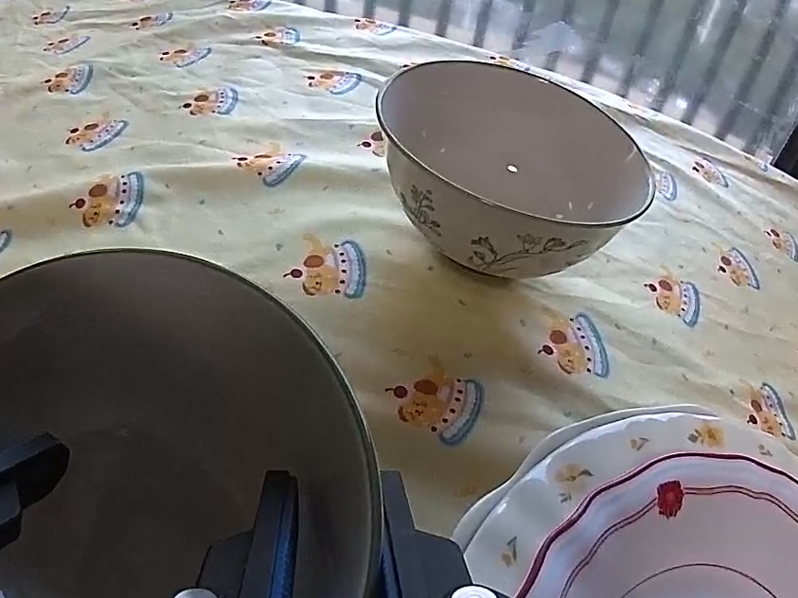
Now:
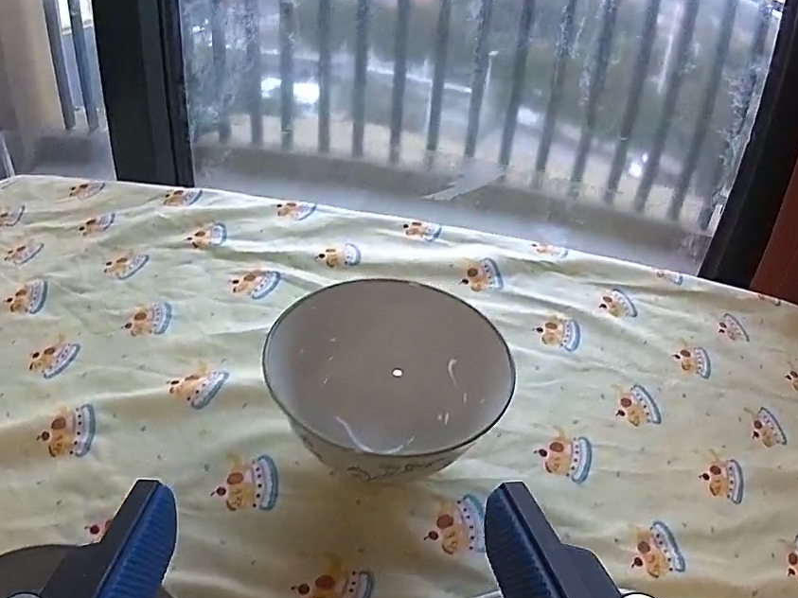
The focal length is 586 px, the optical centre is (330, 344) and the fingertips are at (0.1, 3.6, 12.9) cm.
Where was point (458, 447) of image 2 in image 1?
[604, 229]
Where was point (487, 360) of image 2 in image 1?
[621, 158]
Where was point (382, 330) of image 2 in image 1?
[504, 112]
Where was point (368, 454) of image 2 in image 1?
[514, 214]
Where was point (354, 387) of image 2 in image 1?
[471, 166]
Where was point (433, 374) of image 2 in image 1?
[559, 168]
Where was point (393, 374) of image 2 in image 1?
[509, 169]
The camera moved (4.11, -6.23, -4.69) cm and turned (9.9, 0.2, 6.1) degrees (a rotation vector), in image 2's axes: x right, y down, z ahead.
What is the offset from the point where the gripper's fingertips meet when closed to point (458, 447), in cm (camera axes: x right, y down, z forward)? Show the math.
In image 1: (604, 229)
Lens distortion: too large to triangulate
Estimated depth ~ 23.9 cm
Right of the camera ~ 5.4 cm
Down from the camera ~ 4.3 cm
Offset = (right, down, depth) - fingertips = (5.4, 4.3, 23.9) - (0.1, 3.6, 12.9) = (5.3, 0.7, 11.0) cm
Is that point where the fingertips would close? no
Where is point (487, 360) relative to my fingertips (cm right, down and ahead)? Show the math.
In image 1: (621, 158)
Lens distortion: too large to triangulate
Estimated depth ~ 29.0 cm
Right of the camera ~ 8.0 cm
Down from the camera ~ 0.8 cm
Offset = (right, down, depth) - fingertips = (8.0, 0.8, 29.0) - (0.1, 3.6, 12.9) = (7.9, -2.8, 16.1) cm
Is that point where the fingertips would close? no
